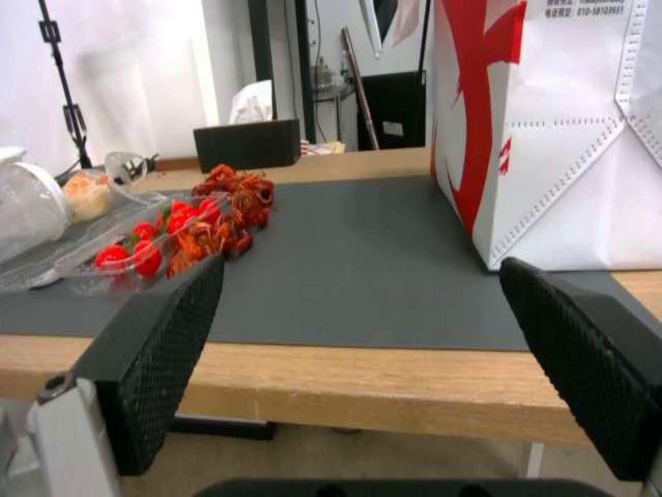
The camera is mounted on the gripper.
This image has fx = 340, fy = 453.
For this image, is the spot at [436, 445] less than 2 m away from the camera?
yes
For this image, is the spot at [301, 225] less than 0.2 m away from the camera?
no
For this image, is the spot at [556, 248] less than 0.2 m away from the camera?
no
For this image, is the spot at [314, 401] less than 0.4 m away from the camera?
yes
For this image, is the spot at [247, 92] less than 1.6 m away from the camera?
yes
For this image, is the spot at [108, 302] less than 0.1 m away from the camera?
no
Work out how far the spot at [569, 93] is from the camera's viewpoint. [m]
about 0.259 m
